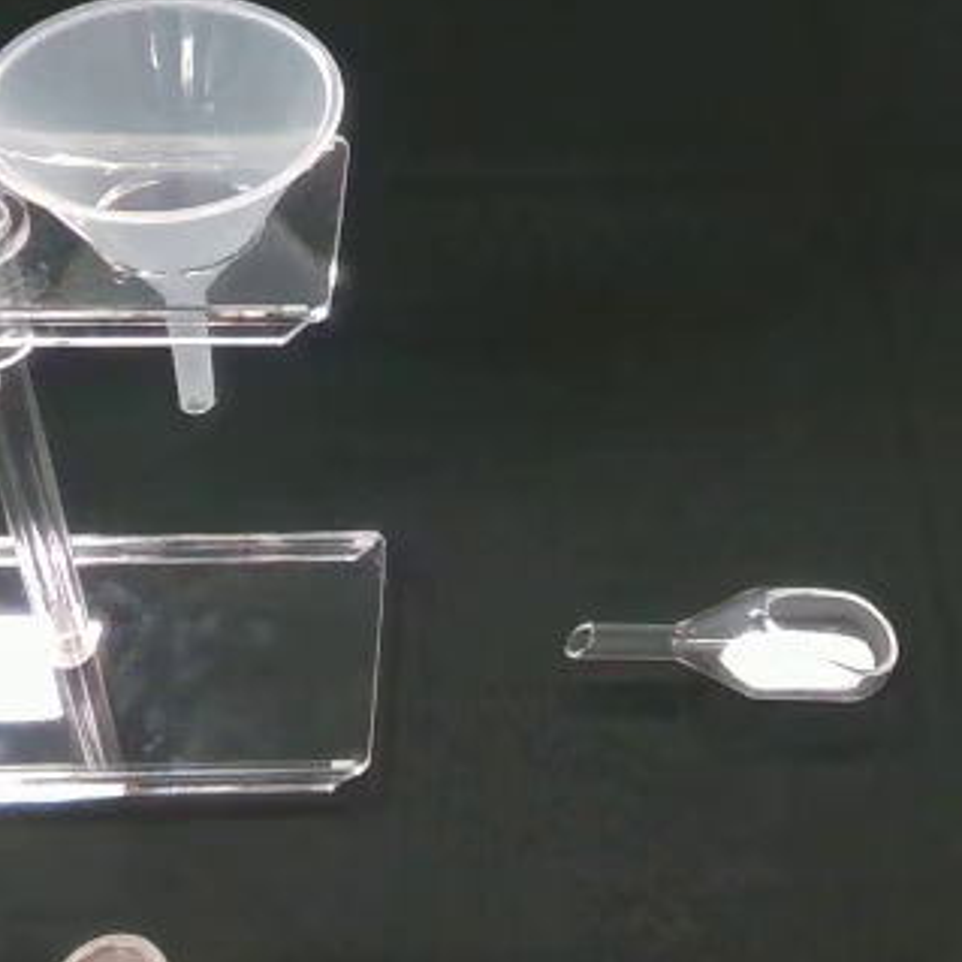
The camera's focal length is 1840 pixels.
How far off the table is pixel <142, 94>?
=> It's 20.4 cm up.
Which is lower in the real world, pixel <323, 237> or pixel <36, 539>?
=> It's pixel <36, 539>.
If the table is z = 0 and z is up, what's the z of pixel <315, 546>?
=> It's 0.0 cm up.
